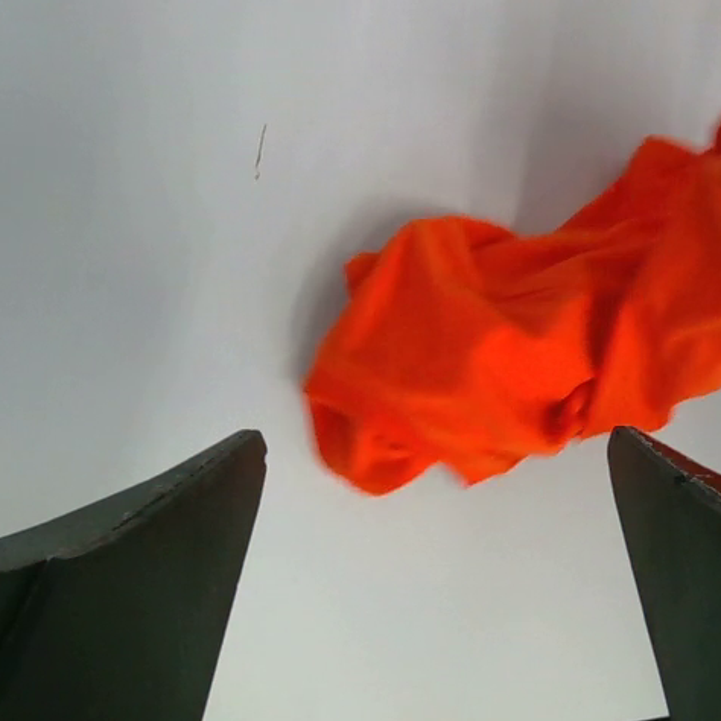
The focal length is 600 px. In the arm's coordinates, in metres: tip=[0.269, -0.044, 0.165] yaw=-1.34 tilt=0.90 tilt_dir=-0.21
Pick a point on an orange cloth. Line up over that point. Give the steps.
Orange cloth: pixel (485, 346)
Going straight down, the gripper lands at: (287, 380)
Error right in the picture ≈ 0.067 m
Error up in the picture ≈ 0.018 m
Picture right, in the arm's axes = (cos(yaw), sin(yaw)) = (cos(-1.34), sin(-1.34)) = (0.229, -0.973)
Picture up, in the arm's axes = (-sin(yaw), cos(yaw)) = (0.973, 0.229)
Move = error right × picture right + error up × picture up = 0.067 × (0.229, -0.973) + 0.018 × (0.973, 0.229) = (0.033, -0.061) m
Target = tip + move = (0.269, -0.044) + (0.033, -0.061) = (0.302, -0.105) m
Length of the move = √(0.033² + (-0.061)²) = 0.069 m
Already lined up (within 0.02 m)? 0.069 ≥ 0.02, so no
